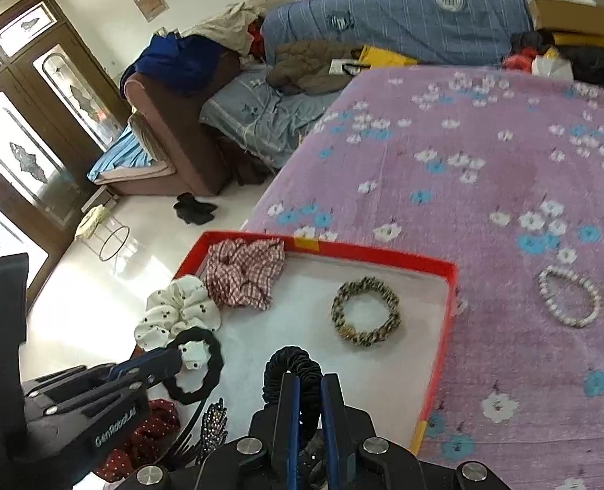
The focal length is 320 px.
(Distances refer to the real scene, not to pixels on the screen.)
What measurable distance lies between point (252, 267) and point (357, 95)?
0.40 m

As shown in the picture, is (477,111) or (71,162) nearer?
(477,111)

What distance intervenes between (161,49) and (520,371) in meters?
1.82

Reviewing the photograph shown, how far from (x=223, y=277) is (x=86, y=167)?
11.294 ft

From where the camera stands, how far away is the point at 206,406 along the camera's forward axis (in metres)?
0.24

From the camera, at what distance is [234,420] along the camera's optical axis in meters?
0.23

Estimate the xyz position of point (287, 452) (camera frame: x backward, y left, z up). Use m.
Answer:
(-0.068, 0.004, -0.051)

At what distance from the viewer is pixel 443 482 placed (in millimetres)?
56

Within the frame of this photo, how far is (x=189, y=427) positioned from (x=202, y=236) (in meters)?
0.20

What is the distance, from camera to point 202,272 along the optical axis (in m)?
0.34

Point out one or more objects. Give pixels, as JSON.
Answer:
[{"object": "red dotted scrunchie", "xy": [143, 434]}, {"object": "ribbed black hair tie", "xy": [291, 363]}]

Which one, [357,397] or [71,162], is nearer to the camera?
[357,397]

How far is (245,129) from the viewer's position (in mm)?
1485

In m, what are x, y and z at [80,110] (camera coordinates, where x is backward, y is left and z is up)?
(-2.595, 2.304, 1.540)

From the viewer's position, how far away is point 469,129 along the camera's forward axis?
0.38 m

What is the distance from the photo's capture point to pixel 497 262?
24.9 centimetres

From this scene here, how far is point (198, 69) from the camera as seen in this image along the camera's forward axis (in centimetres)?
147.4

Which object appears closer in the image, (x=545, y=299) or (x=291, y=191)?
(x=545, y=299)
